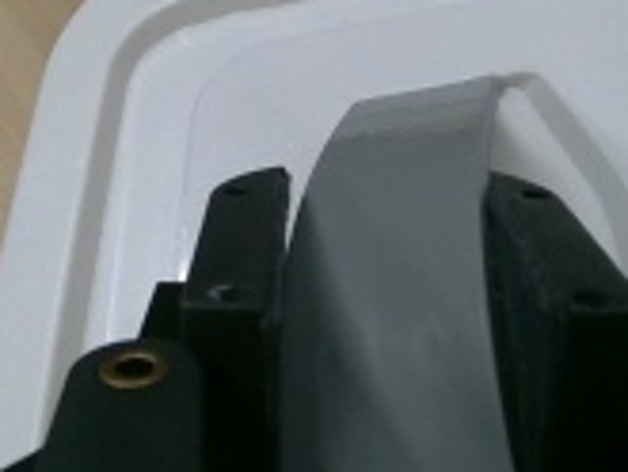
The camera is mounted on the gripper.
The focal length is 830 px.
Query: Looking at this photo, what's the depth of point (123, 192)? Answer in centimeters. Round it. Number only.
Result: 16
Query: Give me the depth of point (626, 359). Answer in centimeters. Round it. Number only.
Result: 7
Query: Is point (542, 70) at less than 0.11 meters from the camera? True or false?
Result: false
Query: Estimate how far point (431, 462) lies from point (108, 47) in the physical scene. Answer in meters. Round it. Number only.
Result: 0.13
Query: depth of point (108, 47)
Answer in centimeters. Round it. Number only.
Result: 17
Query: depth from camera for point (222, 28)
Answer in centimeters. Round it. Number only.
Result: 18
